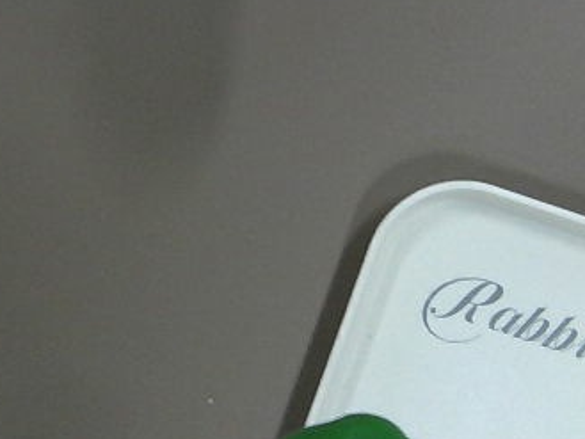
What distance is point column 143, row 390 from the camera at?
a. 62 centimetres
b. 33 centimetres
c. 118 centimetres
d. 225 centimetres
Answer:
b.
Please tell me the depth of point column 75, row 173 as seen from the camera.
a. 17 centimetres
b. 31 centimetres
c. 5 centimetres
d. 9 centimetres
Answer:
b.
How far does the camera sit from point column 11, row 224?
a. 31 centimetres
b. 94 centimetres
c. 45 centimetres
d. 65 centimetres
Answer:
a.
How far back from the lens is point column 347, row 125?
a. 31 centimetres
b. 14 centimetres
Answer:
a.
